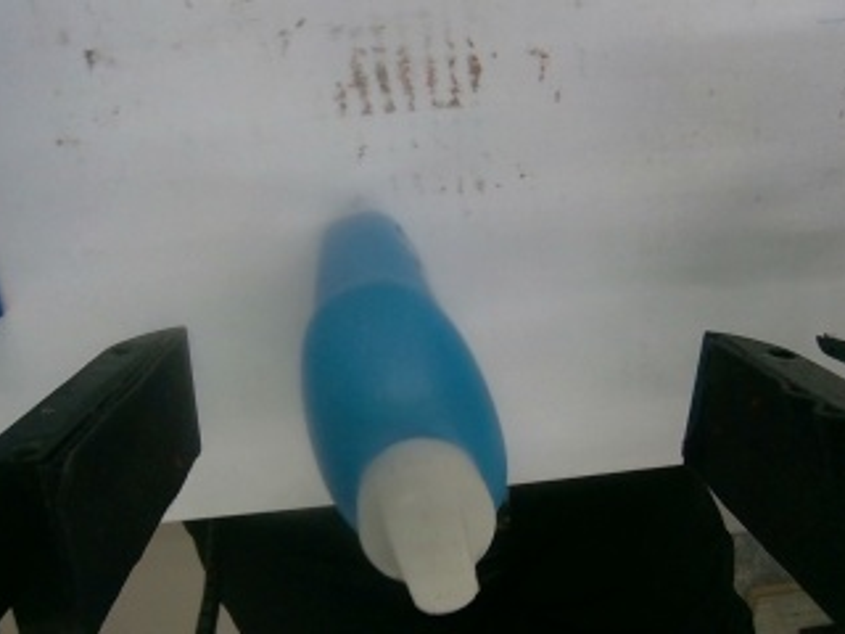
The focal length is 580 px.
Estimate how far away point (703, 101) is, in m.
0.303
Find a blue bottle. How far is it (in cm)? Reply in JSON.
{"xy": [400, 397], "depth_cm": 16.3}
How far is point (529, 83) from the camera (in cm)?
29.1
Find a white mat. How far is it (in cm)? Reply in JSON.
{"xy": [640, 199], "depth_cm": 32.0}
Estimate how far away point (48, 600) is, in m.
0.065
